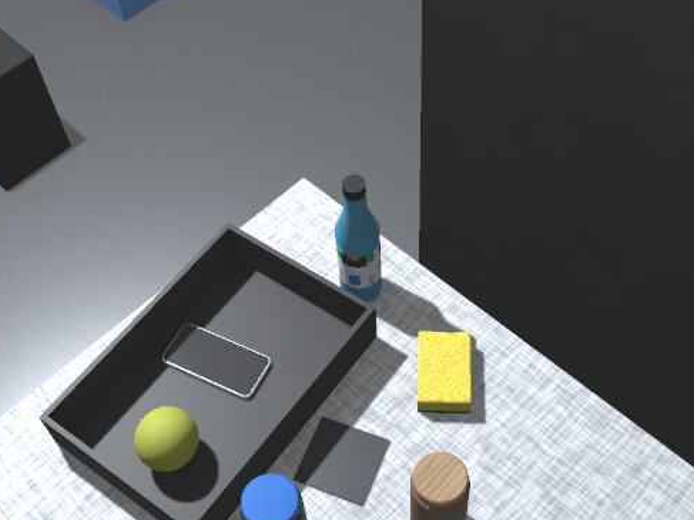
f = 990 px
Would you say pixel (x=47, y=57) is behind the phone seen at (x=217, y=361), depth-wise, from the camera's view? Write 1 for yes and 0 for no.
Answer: 1
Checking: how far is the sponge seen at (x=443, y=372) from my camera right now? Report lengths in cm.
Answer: 131 cm.
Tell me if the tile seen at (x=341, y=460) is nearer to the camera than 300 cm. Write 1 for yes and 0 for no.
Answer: 1
